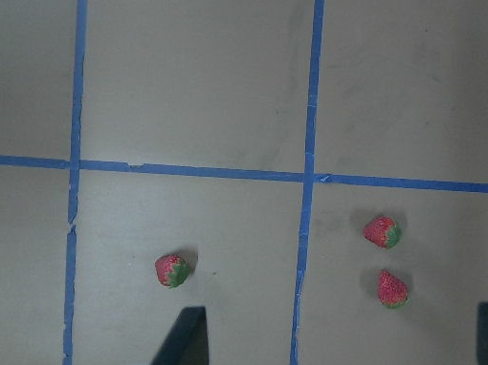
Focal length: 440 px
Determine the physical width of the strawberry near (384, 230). The real-world width of the strawberry near (384, 230) is close to 34 mm.
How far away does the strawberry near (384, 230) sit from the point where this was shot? The camera's distance to the strawberry near (384, 230) comes out to 455 mm.
